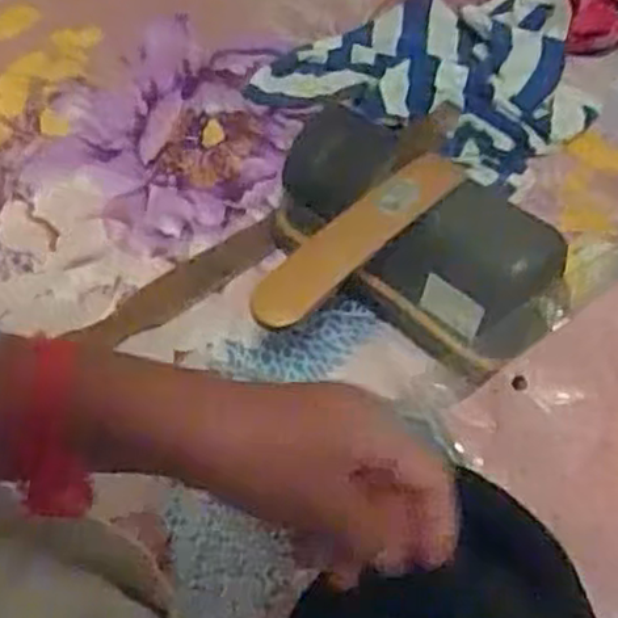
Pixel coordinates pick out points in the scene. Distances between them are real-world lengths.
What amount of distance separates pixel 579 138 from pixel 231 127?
266mm

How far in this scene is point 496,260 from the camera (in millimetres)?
562

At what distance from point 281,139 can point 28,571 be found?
38.3 centimetres

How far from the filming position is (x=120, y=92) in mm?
753

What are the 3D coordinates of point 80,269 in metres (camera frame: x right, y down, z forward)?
(-0.159, -0.028, 0.654)

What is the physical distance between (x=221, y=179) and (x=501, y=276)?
23.7 cm

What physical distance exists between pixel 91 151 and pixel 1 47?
0.16 m

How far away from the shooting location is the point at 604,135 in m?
0.76

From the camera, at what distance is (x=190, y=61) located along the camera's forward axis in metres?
0.79

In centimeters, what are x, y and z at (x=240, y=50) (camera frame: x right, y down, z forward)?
(-5.8, -21.8, 80.0)

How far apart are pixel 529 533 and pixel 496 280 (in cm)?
15.5

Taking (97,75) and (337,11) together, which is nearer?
(97,75)

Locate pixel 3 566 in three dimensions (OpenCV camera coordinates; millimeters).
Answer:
(-144, 120, 443)

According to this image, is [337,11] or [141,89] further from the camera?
[337,11]

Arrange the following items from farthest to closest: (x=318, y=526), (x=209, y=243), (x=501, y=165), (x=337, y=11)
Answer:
(x=337, y=11) → (x=501, y=165) → (x=209, y=243) → (x=318, y=526)

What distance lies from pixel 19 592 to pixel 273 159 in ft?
1.24

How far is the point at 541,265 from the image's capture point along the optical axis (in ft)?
1.84

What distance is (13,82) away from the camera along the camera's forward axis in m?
0.74

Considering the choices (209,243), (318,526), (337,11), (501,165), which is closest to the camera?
(318,526)

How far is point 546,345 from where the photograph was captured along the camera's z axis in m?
0.49

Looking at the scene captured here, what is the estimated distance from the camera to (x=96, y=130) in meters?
0.72

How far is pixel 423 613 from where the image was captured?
48.3cm

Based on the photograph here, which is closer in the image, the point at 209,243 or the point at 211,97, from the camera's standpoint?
the point at 209,243
